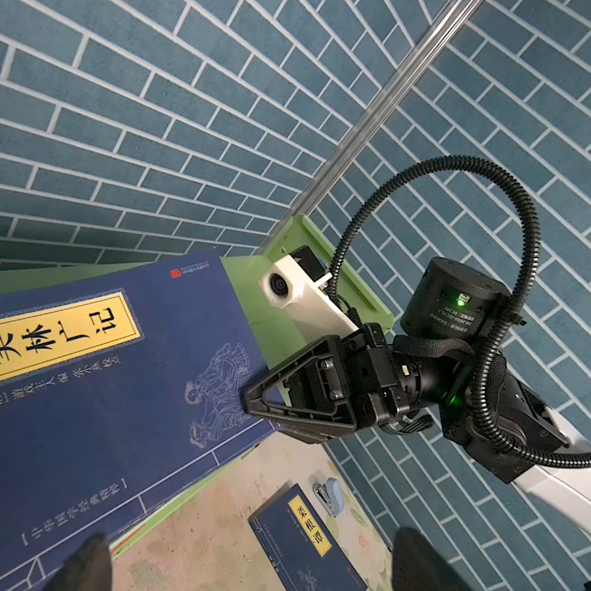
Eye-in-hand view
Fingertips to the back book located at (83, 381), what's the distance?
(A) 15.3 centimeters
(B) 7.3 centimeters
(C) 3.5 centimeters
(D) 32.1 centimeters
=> A
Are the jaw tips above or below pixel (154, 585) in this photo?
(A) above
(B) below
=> A
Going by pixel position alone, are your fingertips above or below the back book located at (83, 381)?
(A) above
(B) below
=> B
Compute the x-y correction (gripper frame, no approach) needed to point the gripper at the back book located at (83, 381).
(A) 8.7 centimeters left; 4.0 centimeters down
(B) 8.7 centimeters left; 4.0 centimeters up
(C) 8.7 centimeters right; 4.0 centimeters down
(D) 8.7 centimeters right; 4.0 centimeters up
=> A
